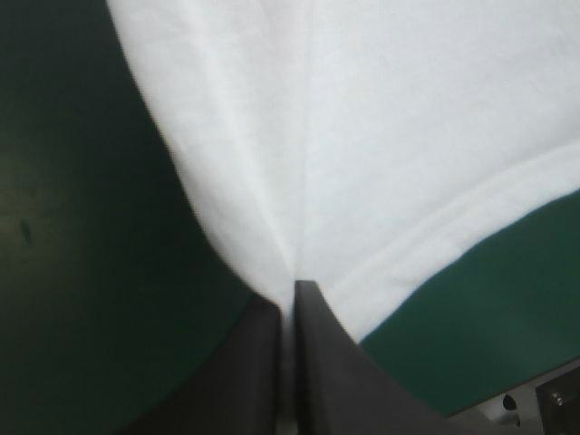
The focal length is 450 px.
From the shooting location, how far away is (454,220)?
0.678ft

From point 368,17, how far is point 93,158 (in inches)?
4.61

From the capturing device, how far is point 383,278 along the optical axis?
0.664 ft

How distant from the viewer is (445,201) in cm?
20.4

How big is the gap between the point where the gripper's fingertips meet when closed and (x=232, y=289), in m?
0.076

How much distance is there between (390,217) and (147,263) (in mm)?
105

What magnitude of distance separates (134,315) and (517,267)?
0.178 m

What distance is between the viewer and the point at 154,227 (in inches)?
7.01

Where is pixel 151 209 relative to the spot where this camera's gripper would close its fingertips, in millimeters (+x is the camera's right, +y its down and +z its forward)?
(-55, -26, 56)

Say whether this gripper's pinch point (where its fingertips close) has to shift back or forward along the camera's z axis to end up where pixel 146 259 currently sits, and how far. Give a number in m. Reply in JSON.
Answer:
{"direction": "forward", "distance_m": 0.061}

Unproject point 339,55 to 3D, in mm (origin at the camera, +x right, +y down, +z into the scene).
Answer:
(21, -55, 177)

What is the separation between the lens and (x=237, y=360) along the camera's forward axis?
7.9cm

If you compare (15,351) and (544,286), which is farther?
(544,286)

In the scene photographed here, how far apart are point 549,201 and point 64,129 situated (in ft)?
0.695

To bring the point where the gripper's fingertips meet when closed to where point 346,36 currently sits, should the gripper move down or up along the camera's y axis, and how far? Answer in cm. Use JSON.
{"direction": "up", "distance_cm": 9.3}

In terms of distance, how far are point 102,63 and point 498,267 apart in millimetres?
194

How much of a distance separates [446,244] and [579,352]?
0.356 feet

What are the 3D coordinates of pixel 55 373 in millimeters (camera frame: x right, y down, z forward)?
(-94, 73, 184)

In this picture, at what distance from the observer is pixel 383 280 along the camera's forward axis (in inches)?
7.98

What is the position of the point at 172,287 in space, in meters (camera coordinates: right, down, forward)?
(-0.047, 0.038, 0.186)

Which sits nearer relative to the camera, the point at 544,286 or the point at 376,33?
the point at 376,33

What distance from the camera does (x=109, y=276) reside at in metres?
0.179

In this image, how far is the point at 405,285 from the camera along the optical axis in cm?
20.6

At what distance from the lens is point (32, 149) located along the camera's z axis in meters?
0.162
